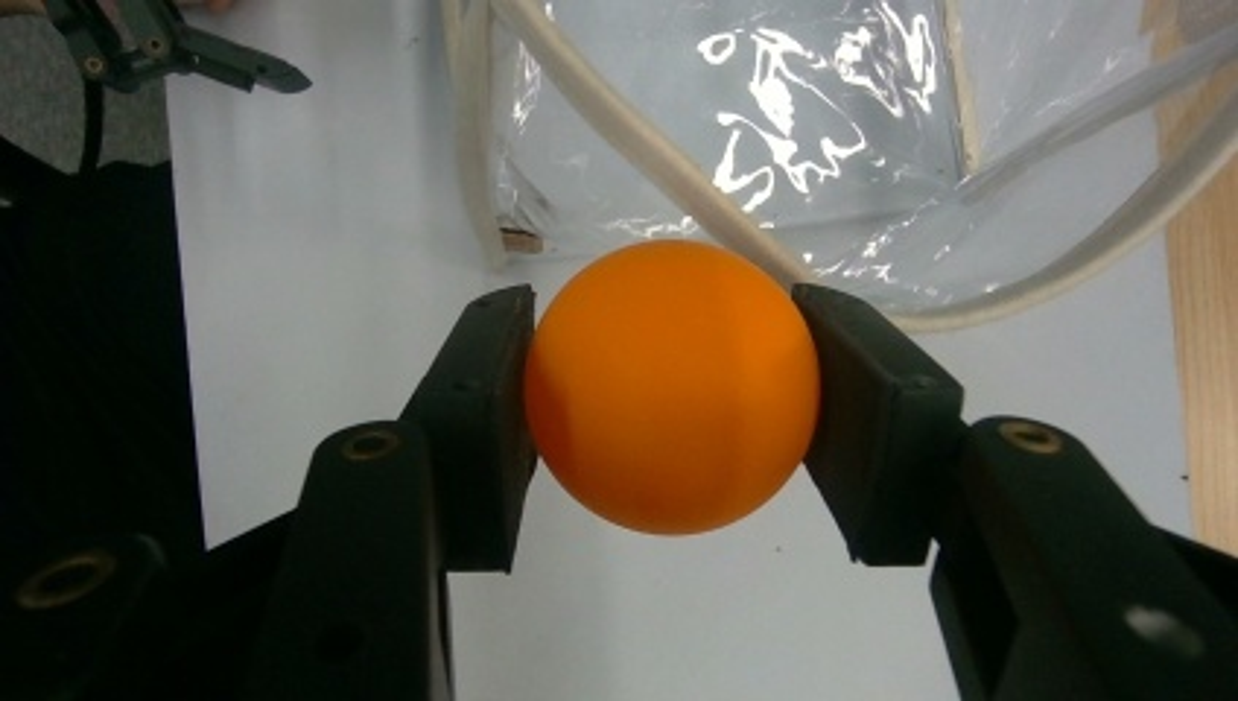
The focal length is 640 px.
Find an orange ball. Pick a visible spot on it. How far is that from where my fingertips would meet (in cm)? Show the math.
Where the fingertips would meet: pixel (668, 387), depth ≈ 11.2 cm
Orange ball: pixel (673, 384), depth ≈ 8.4 cm
Forward = object depth - fingertip depth = 8.4 - 11.2 = -2.8 cm
Right of the fingertips ≈ -0.2 cm
Down from the fingertips ≈ -0.2 cm
Distance = √(forward² + right² + down²) = √((-2.8)² + (-0.2)² + (-0.2)²) = 2.8 cm
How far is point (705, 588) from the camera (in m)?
0.320
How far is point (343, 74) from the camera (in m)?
0.328
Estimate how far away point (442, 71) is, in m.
0.327
